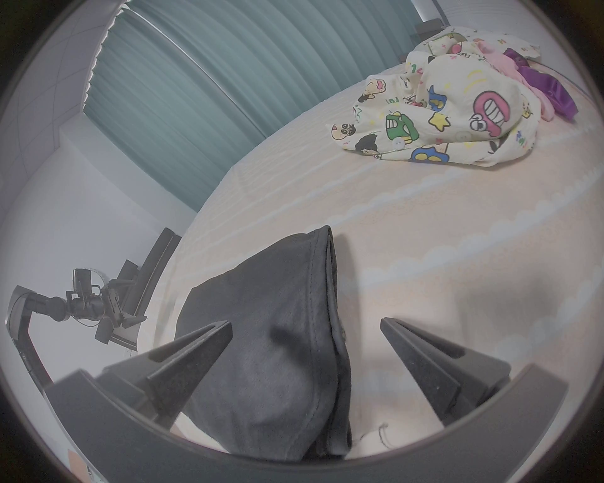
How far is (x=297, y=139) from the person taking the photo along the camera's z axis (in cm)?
50.6

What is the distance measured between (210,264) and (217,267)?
0.170 feet

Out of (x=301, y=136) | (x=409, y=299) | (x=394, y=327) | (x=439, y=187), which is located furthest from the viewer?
(x=301, y=136)

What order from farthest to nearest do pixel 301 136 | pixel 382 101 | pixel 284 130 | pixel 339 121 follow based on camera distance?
pixel 284 130 > pixel 301 136 > pixel 339 121 > pixel 382 101

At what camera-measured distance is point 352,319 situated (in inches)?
4.41

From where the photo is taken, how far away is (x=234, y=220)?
1.251 ft

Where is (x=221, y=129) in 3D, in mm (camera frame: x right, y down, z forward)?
(-768, -1081, 1284)

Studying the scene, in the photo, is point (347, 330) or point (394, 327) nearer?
point (394, 327)

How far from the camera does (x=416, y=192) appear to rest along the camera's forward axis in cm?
13.6

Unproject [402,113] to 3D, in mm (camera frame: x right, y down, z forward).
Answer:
(111, -141, 132)

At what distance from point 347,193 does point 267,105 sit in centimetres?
147.4

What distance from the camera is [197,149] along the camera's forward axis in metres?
1.434

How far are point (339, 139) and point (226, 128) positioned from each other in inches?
62.19

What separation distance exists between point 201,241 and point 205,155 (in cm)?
156.7

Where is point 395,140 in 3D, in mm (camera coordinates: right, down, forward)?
(117, -125, 165)

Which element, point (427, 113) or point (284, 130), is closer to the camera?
point (427, 113)

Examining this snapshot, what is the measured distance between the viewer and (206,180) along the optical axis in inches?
69.24

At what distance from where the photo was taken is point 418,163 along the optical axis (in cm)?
15.0

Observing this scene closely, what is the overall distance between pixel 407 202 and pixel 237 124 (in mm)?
1679

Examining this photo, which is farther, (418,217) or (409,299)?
(418,217)

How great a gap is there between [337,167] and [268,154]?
503mm

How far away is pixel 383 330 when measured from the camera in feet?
0.297

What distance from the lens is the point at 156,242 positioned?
5.453 ft
